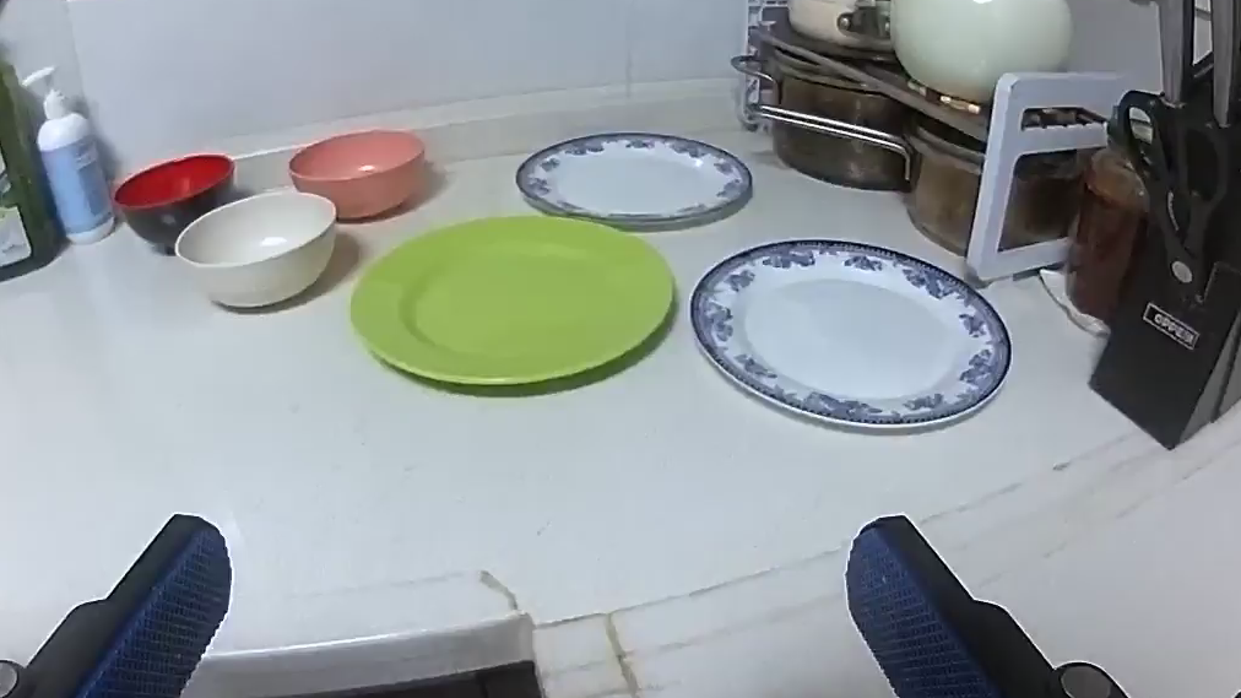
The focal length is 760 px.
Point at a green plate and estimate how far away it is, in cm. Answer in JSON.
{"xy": [503, 301], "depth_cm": 51.0}
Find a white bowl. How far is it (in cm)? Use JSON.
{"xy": [271, 230], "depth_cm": 58.1}
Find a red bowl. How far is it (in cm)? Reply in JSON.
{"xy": [169, 212], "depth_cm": 57.1}
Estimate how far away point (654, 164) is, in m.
0.73
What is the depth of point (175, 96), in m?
0.67
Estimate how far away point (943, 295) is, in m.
0.47
